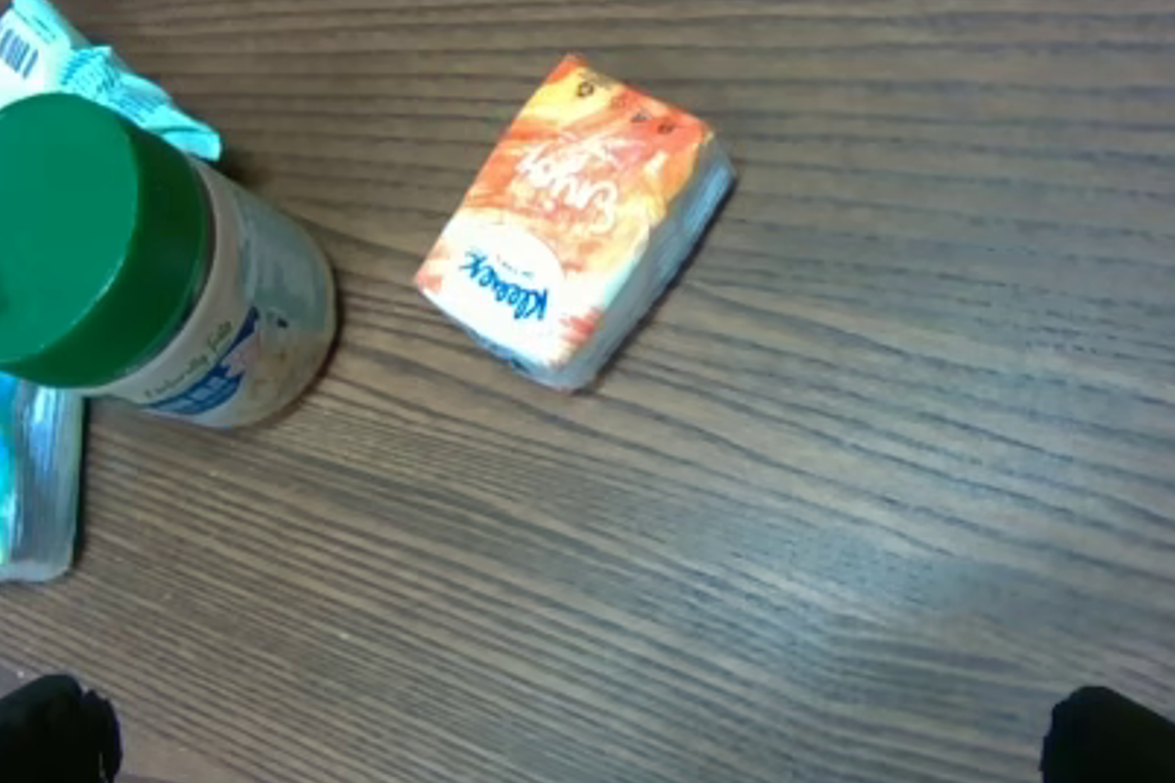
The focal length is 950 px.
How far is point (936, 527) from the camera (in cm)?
22.3
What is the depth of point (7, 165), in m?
0.22
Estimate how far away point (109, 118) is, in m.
0.21
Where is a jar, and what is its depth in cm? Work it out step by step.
Position in the image: (115, 281)
Edges: (73, 388), (180, 154)
Span in pixels = sqrt((180 - 73)^2 + (388 - 154)^2) = 257 px
True span: about 5.9 cm
Distance = focal length * true span / span in pixels = 950 * 5.9 / 257 = 21.8 cm
